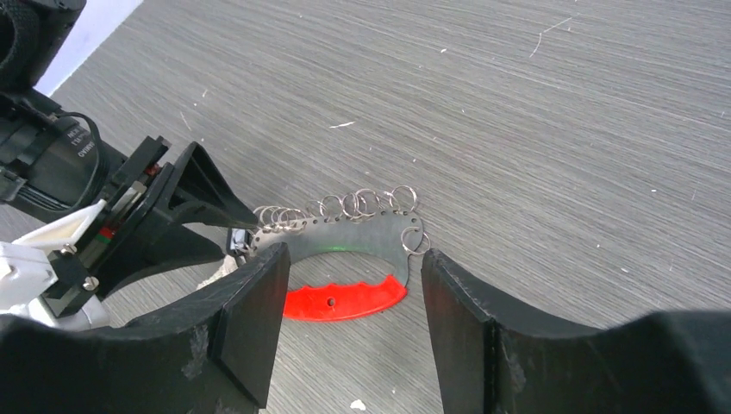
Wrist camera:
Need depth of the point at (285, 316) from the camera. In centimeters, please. 30.0cm.
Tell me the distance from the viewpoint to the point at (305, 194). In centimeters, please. 34.0cm.
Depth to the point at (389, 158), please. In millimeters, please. 331mm.
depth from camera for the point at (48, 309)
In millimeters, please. 146mm.
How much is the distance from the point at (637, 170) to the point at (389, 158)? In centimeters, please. 18.9cm.
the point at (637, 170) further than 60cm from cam No.
